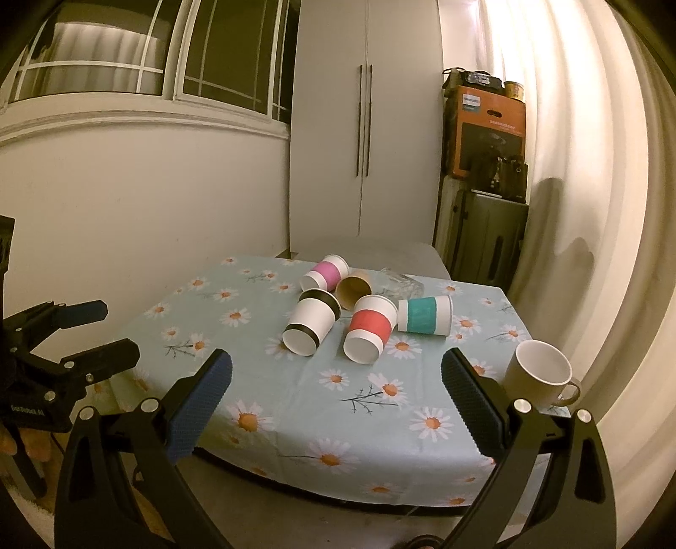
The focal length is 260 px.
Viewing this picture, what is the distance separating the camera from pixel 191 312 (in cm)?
46.1

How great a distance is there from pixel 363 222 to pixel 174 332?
4.795ft

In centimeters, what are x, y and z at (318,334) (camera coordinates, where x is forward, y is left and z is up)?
(36.7, 2.2, -7.7)

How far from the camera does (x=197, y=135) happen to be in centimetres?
81.6

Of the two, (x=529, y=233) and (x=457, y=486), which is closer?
(x=457, y=486)

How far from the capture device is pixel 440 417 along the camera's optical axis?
268 millimetres

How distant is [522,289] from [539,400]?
95.7 cm

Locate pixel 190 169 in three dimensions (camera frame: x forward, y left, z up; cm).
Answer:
(83.7, 56.3, 43.6)

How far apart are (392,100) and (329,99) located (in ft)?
1.341

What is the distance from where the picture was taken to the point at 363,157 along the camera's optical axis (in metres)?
1.516

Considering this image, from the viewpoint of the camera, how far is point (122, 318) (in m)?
0.622

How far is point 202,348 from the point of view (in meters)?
0.370

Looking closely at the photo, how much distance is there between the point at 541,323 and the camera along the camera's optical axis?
815mm

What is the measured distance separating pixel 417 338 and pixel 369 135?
57.07 inches

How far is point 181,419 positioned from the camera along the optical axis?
0.208 ft

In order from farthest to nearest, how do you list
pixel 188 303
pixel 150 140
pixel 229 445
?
pixel 150 140
pixel 188 303
pixel 229 445

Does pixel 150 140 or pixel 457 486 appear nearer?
pixel 457 486
